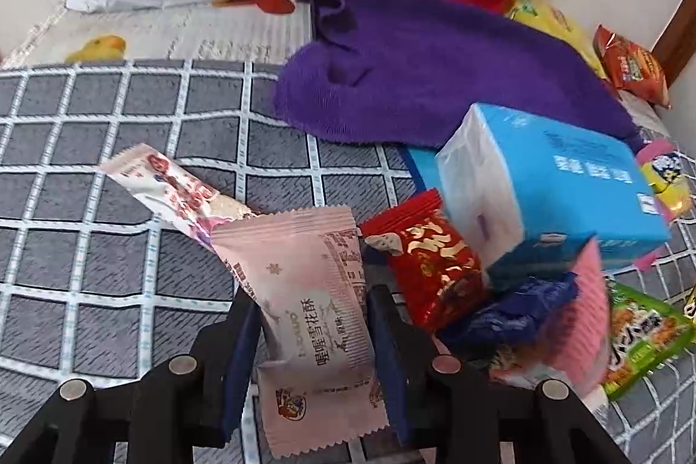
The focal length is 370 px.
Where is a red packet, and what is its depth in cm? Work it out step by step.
Location: (438, 272)
Opposite edges: (396, 279), (462, 240)
Size in the image = sqrt((462 - 396)^2 + (279 - 240)^2) = 77 px
True size ≈ 3.6 cm
Distance = focal length * true size / size in the image = 370 * 3.6 / 77 = 17.3 cm
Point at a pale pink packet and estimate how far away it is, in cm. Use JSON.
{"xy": [176, 196], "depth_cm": 16.2}
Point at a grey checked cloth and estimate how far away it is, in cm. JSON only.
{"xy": [32, 275], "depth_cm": 14.7}
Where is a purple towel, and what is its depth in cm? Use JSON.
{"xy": [395, 68], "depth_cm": 28.4}
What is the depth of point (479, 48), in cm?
34.0
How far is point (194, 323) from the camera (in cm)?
15.2
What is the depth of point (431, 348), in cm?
8.2
